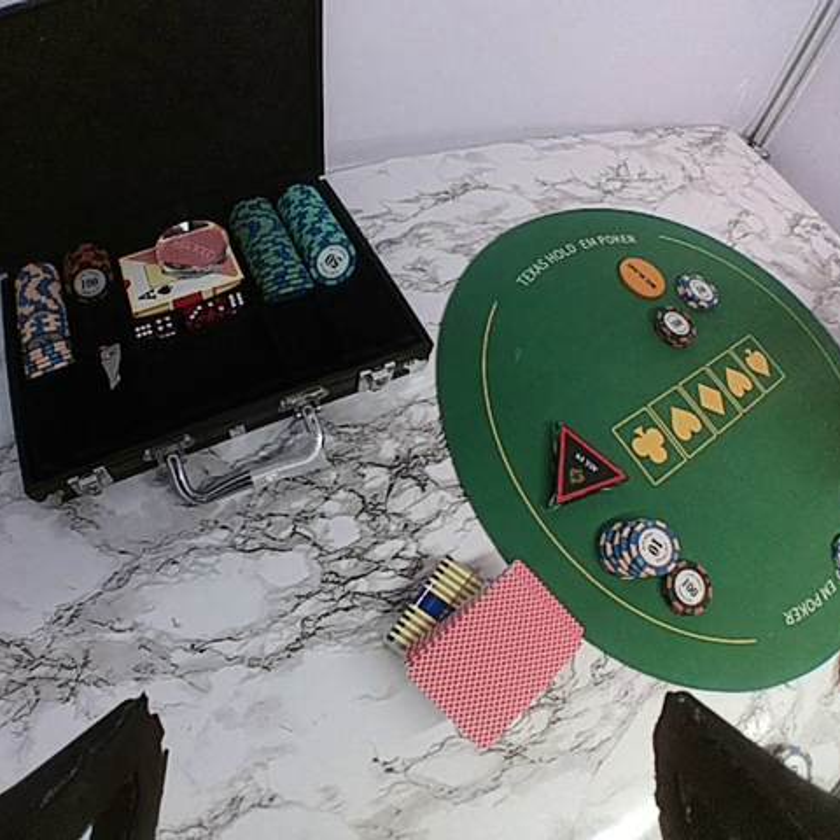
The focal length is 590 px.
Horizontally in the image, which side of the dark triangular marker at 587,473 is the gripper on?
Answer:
left
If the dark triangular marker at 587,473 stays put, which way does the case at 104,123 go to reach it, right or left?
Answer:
right
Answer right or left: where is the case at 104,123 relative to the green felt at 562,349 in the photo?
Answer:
left
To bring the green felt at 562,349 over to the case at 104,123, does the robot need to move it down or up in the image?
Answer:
up
